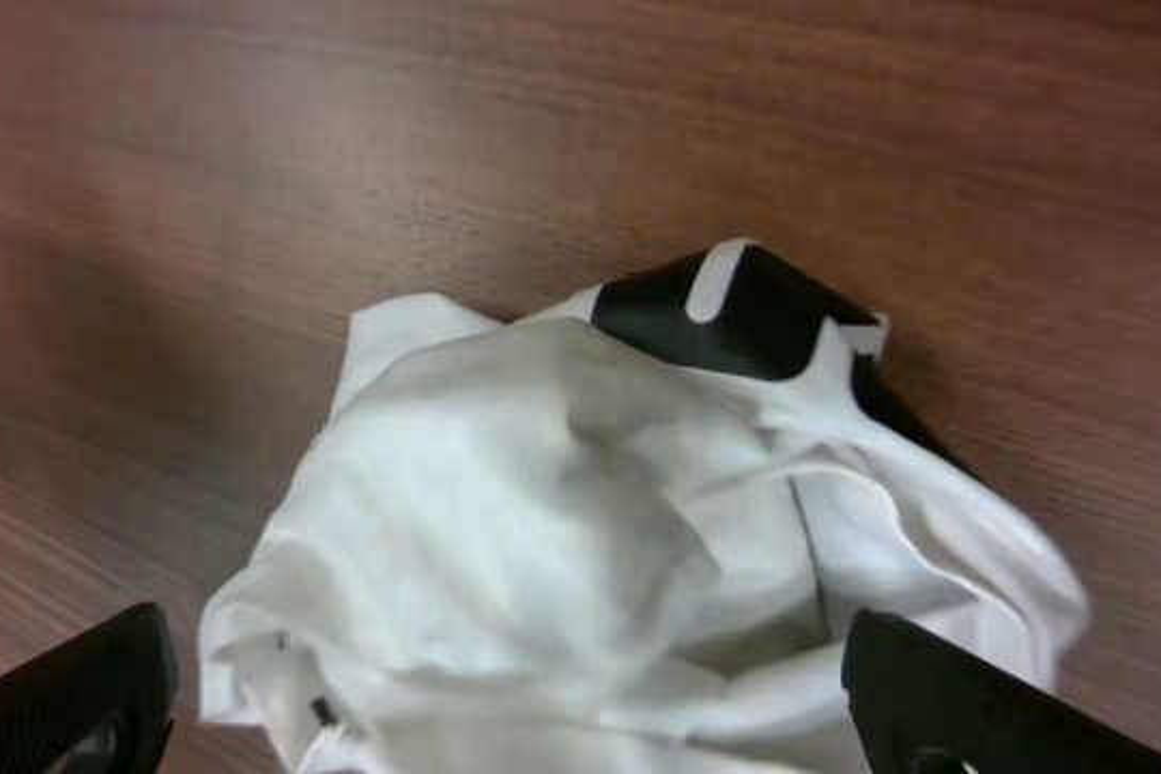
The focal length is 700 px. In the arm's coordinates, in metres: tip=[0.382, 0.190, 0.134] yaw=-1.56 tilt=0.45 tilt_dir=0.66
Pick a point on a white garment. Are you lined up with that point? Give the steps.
White garment: pixel (590, 529)
Spot straight below the gripper: (647, 457)
Gap right in the image ≈ -0.005 m
Gap up in the image ≈ -0.005 m
Image right, in the arm's axes = (cos(yaw), sin(yaw)) = (cos(-1.56), sin(-1.56)) = (0.011, -1.000)
Image up, in the arm's axes = (-sin(yaw), cos(yaw)) = (1.000, 0.011)
Move = gap right × image right + gap up × image up = -0.005 × (0.011, -1.000) + (-0.005) × (1.000, 0.011) = (-0.005, 0.005) m
Target = tip + move = (0.382, 0.190) + (-0.005, 0.005) = (0.377, 0.195) m
Distance to move = √((-0.005)² + 0.005²) = 0.007 m
Lined up (within 0.02 m)? 0.007 < 0.02, so yes
